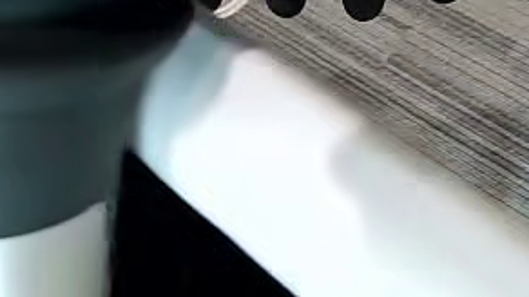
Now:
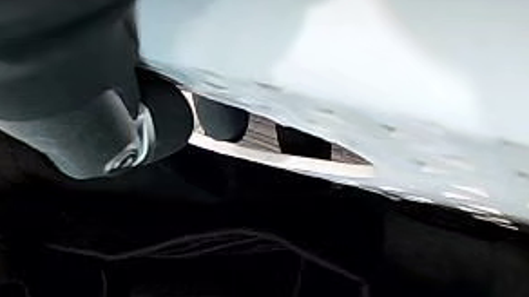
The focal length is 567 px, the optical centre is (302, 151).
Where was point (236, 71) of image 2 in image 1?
moved
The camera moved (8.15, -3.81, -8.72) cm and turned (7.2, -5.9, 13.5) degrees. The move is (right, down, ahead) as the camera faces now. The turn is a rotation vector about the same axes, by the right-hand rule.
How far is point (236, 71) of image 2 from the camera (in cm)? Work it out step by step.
In image 1: it moved, so can't triangulate
Depth by eye ≈ 7.5 cm
